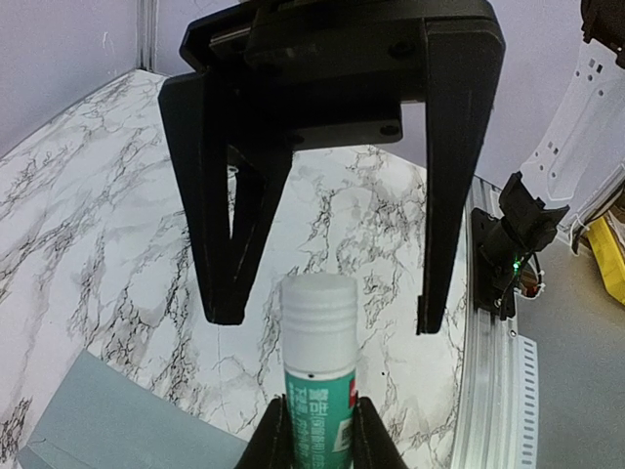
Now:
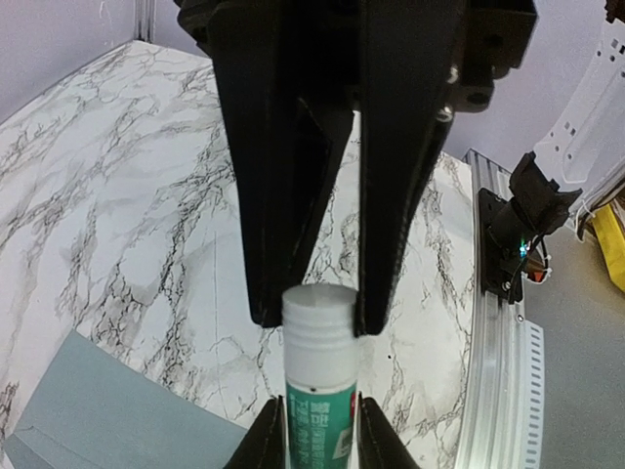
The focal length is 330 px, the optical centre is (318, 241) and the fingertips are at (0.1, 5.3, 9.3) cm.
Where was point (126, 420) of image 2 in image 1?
[134, 433]
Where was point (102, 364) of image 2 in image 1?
[111, 381]
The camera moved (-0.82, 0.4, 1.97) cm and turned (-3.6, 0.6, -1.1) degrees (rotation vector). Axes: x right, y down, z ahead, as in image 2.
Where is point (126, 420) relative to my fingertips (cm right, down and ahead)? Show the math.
Match in image 1: (134, 433)
Lens distortion: too large to triangulate
Depth by eye: about 19.9 cm
Right of the camera: about -14.8 cm
Down from the camera: about 13.8 cm
Offset = (right, down, depth) - fingertips = (-14.8, 13.8, 19.9) - (0.1, 5.3, 9.3) = (-14.9, 8.5, 10.6) cm
Would closing now pinch that exact spot? no
